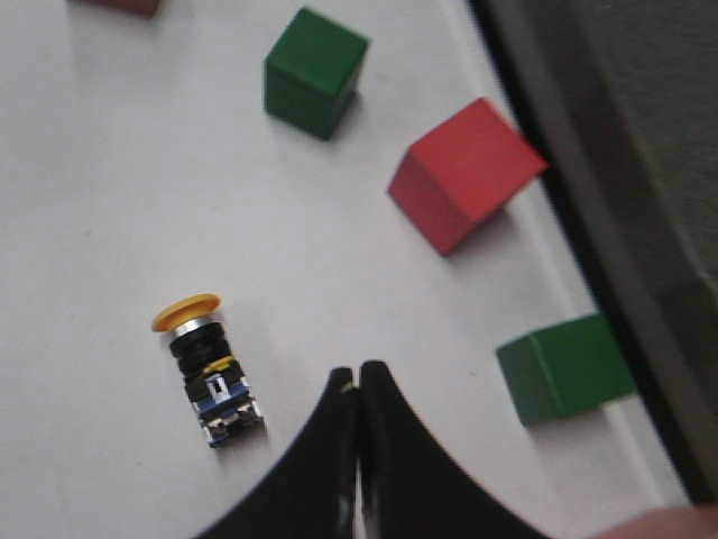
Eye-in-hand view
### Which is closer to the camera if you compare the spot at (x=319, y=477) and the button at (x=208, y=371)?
The spot at (x=319, y=477) is the nearer one.

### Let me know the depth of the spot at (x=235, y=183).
346 mm or so.

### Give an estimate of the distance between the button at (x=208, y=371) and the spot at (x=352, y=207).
Close to 138 mm.

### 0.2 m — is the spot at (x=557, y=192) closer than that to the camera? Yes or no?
no

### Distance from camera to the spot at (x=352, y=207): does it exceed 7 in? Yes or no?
yes

